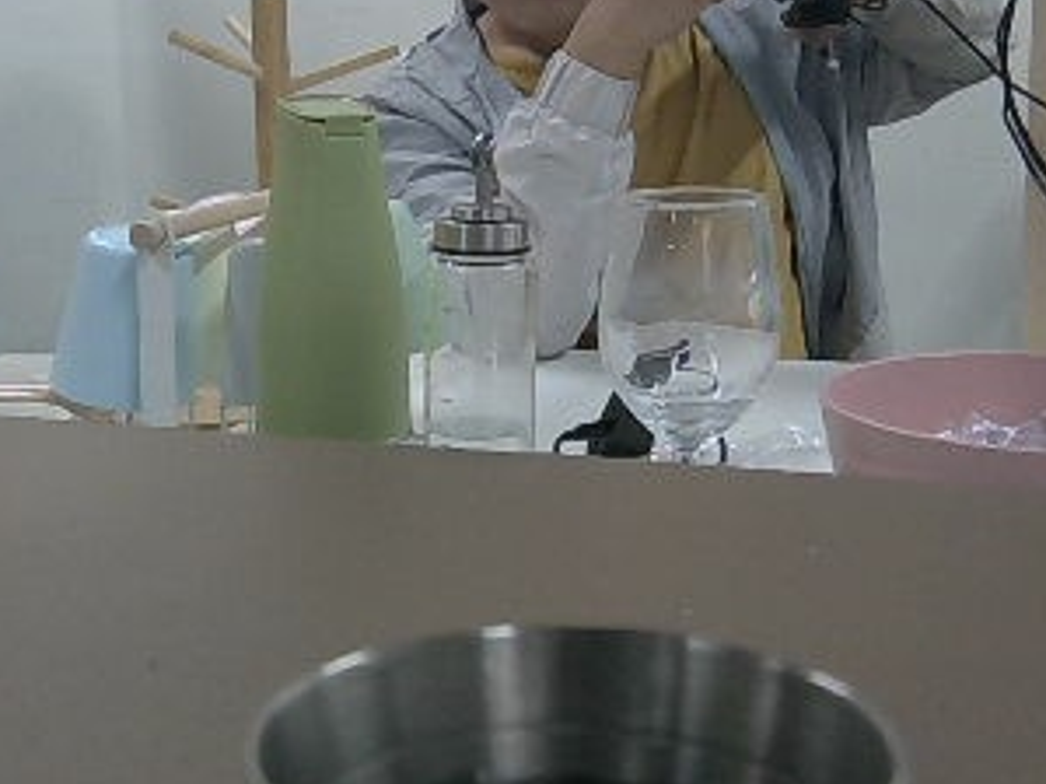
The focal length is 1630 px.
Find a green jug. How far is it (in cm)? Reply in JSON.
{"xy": [334, 313], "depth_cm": 70.6}
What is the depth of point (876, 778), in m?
0.118
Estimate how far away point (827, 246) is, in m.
1.435
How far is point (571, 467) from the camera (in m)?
0.610
